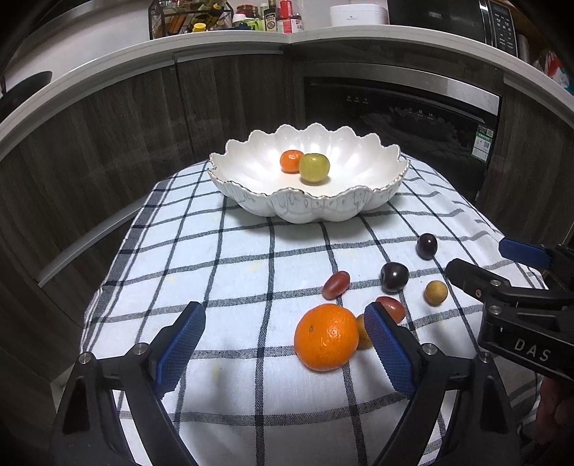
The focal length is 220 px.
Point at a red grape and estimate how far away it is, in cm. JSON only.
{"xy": [335, 284], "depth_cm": 18.3}
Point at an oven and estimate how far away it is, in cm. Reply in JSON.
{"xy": [401, 118], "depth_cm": 44.9}
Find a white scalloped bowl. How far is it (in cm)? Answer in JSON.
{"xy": [380, 179], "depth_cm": 30.2}
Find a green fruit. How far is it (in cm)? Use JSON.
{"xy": [314, 167], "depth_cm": 30.5}
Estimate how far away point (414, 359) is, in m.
0.063
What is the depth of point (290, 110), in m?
0.669
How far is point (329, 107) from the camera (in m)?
0.585
